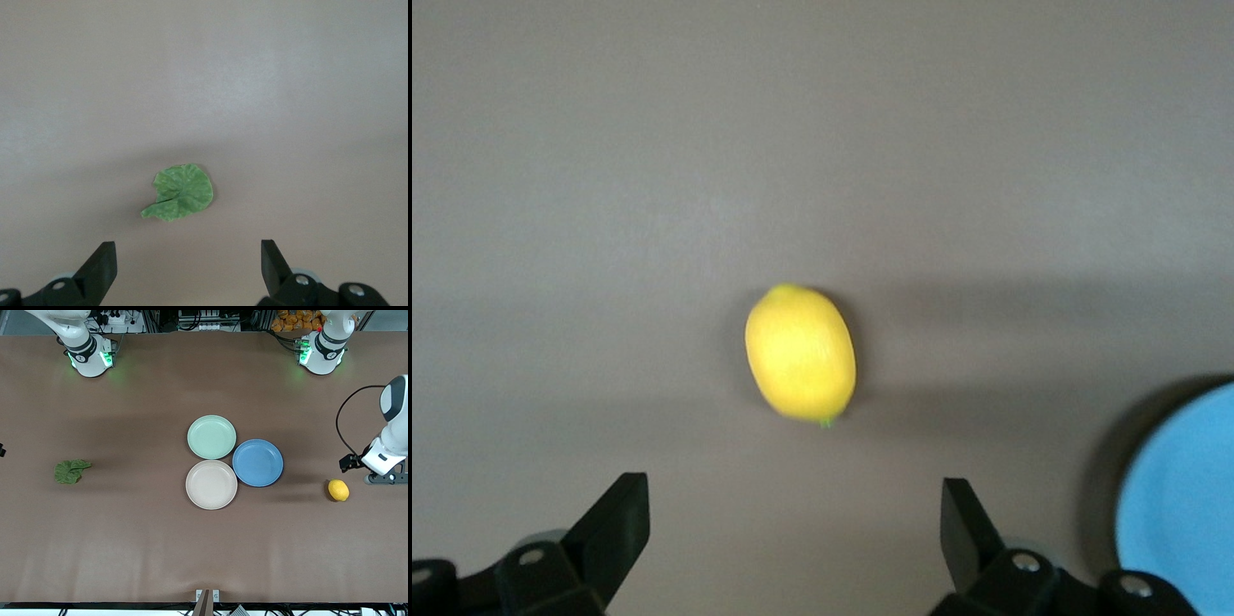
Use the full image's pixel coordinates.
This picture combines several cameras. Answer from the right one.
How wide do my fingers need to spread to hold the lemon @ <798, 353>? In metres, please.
It measures about 0.065 metres.
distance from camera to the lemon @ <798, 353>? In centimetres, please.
It's about 28.2 centimetres away.
